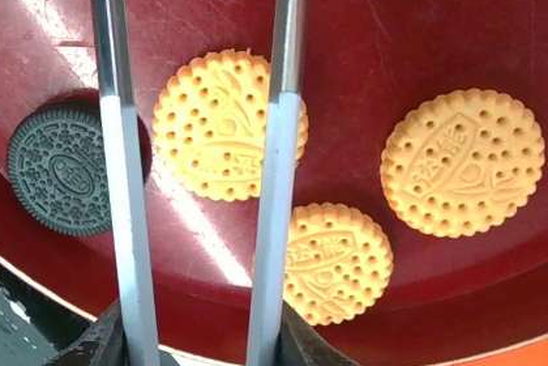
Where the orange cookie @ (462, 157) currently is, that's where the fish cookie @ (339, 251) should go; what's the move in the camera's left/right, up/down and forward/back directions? 33 millimeters to the right / 29 millimeters up / 21 millimeters back
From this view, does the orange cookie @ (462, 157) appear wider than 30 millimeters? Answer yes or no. Yes
